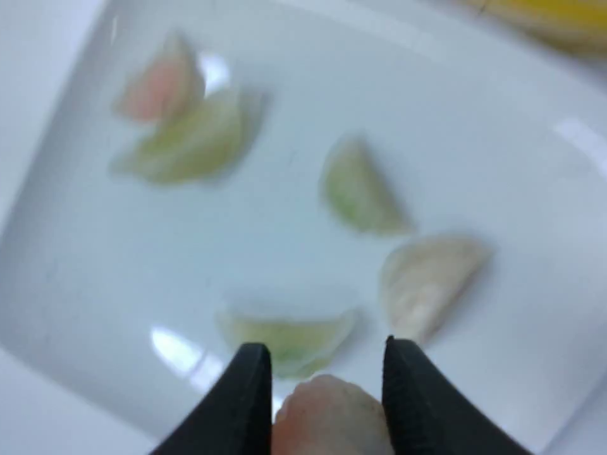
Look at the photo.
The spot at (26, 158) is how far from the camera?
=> 10.9 inches
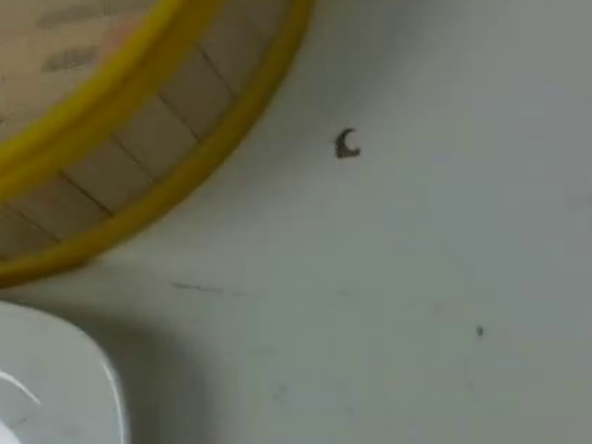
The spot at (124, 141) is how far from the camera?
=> 13.9 inches
